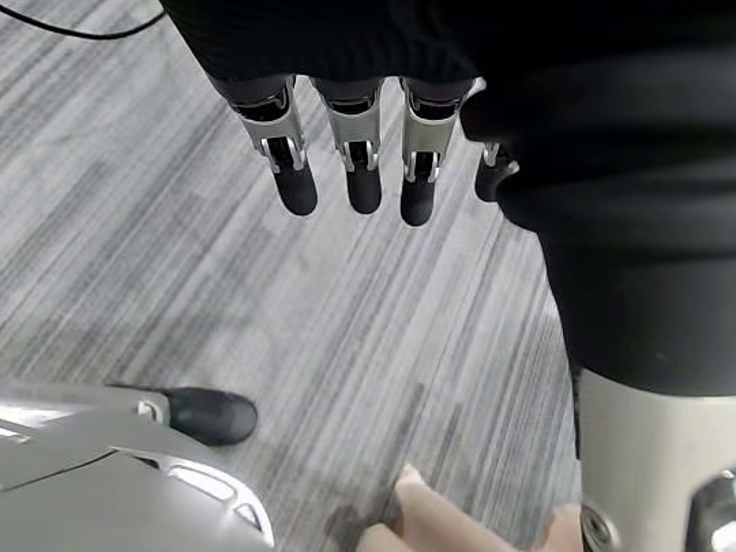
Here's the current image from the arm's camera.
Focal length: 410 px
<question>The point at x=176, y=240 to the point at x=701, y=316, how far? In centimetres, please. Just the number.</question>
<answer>66.0</answer>
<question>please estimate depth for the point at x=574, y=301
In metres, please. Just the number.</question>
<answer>0.077</answer>
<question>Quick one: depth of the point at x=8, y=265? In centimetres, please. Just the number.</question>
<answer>58.6</answer>
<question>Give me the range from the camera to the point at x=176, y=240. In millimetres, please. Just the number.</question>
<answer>630</answer>
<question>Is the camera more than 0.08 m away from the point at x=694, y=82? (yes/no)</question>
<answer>no</answer>
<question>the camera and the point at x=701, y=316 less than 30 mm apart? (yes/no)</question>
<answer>no</answer>
